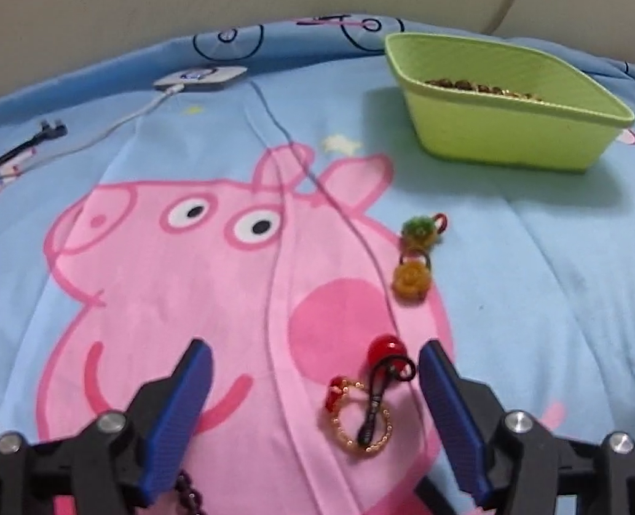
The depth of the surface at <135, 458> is sixty-six millimetres.
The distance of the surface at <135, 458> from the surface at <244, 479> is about fifty-one millimetres.
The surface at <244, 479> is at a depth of one hundred six millimetres.
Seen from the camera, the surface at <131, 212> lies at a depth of two hundred seven millimetres.
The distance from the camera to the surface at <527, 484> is fifty-five millimetres.
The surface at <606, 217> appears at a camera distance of one hundred eighty-two millimetres.
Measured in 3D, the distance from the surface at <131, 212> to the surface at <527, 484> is two hundred twenty-six millimetres.
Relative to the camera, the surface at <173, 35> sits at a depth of three hundred fifty-six millimetres.
